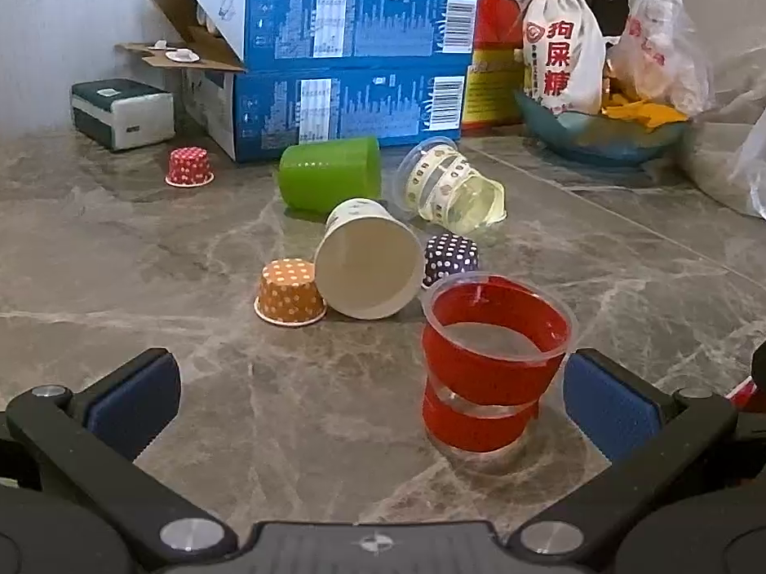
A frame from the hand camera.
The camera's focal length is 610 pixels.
(1) Once the picture is given a quarter turn to the right, is the red translucent plastic cup at pixel (490, 312) positioned lower or higher than the white paper cup at pixel (368, 257)?
A: higher
B: lower
Solution: B
(2) Seen from the camera, does reaching the green cup at pixel (322, 176) from its left put the hand between the red translucent plastic cup at pixel (490, 312) and the green cup at pixel (322, 176)?
A: no
B: yes
Solution: A
